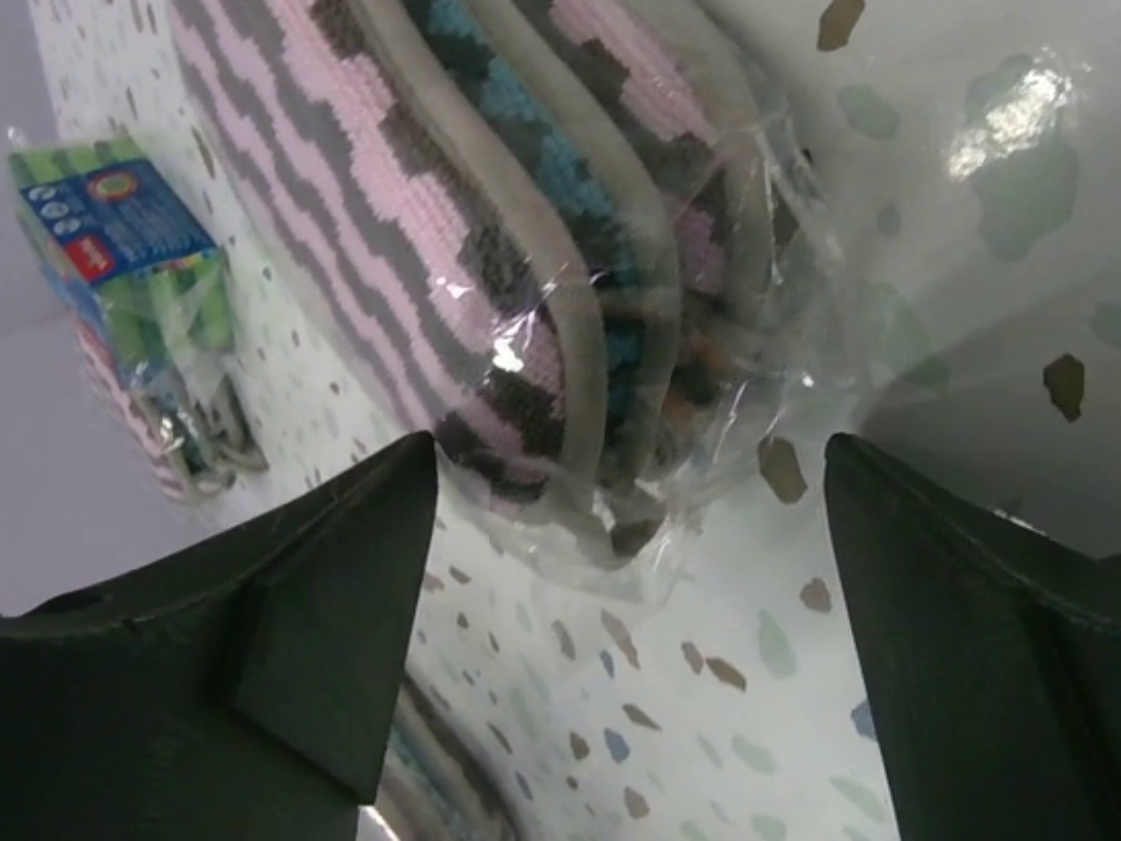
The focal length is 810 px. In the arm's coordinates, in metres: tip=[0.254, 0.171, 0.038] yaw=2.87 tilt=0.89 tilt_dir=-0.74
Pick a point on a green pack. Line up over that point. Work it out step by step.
Green pack: at (128, 245)
Going straight down, the gripper lands at: (630, 457)
Offset right in the picture ~ -0.349 m
Offset up in the picture ~ -0.056 m (measured in the arm's xy plane; from this camera angle, the point appears above the landing spot)
Picture right, in the arm's axes = (cos(yaw), sin(yaw)) = (cos(2.87), sin(2.87)) = (-0.963, 0.268)
Picture up, in the arm's axes = (-sin(yaw), cos(yaw)) = (-0.268, -0.963)
Move = offset right * picture right + offset up * picture up = -0.349 * (-0.963, 0.268) + (-0.056) * (-0.268, -0.963) = (0.351, -0.040) m
Target = tip + move = (0.254, 0.171) + (0.351, -0.040) = (0.605, 0.131) m
Distance to move = sqrt(0.351**2 + (-0.040)**2) = 0.353 m
Lined up already (within 0.02 m)? 0.353 >= 0.02, so no
